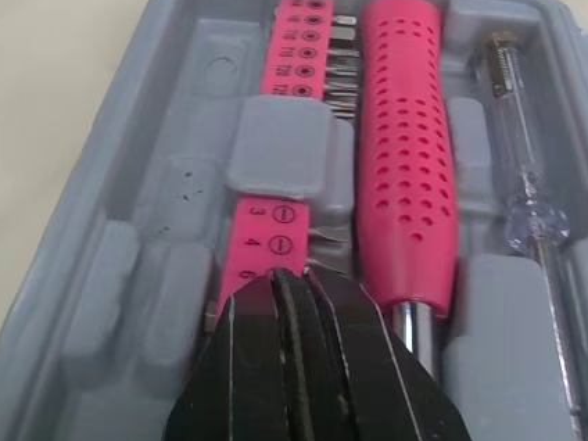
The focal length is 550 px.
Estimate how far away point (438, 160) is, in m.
0.121
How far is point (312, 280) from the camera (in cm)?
9.2
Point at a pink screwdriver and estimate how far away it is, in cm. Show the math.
Pixel: (408, 225)
Edge pixels: (359, 186), (454, 186)
Apparent span = 454 - 359 = 95 px
Real span: about 2.0 cm
Depth = focal length * real span / apparent span = 550 * 2.0 / 95 = 11.6 cm
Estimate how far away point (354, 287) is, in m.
0.089
